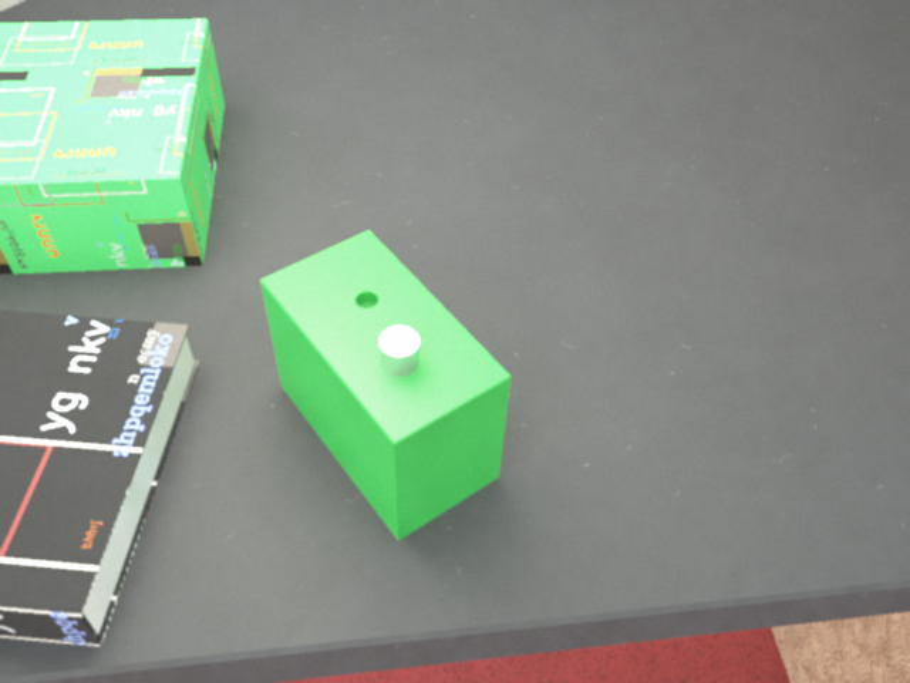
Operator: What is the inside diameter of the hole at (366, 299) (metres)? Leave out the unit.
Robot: 0.009
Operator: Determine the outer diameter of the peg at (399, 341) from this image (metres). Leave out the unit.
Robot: 0.014
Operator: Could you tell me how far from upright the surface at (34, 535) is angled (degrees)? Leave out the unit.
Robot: 90
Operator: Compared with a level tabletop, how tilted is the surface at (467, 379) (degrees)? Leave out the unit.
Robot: 0
